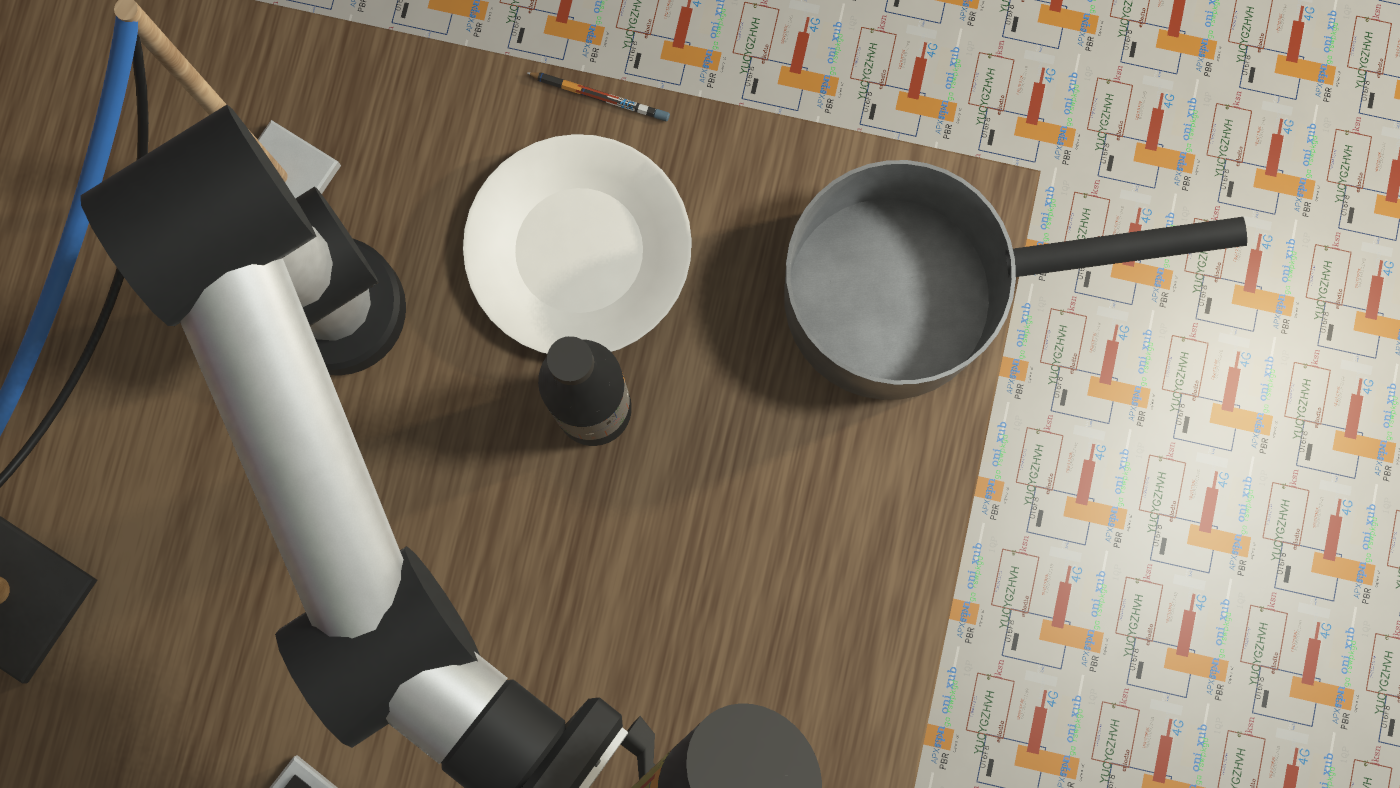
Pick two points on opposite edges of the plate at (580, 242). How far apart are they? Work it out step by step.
True size ≈ 17.9 cm
Edges: (463, 247), (691, 239)
Size in the image = √((691 − 463)² + (247 − 239)²) = 228 px
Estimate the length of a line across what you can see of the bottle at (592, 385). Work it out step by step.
True size ≈ 5.7 cm
Edges: (548, 408), (621, 371)
Size in the image = √((621 − 548)² + (408 − 371)²) = 82 px
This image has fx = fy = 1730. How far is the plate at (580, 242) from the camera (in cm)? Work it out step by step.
Depth = focal length × true size ÷ size in the image = 1730 × 17.9 ÷ 228 = 135.8 cm
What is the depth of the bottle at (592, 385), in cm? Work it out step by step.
Depth = focal length × true size ÷ size in the image = 1730 × 5.7 ÷ 82 = 120.3 cm
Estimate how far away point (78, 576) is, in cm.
132.7
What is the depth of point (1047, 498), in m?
2.237
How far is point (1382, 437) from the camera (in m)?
2.245
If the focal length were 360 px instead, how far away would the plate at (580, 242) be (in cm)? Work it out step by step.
Depth = focal length × true size ÷ size in the image = 360 × 17.9 ÷ 228 = 28.3 cm
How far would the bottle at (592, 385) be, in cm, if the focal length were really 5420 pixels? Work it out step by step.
Depth = focal length × true size ÷ size in the image = 5420 × 5.7 ÷ 82 = 376.8 cm
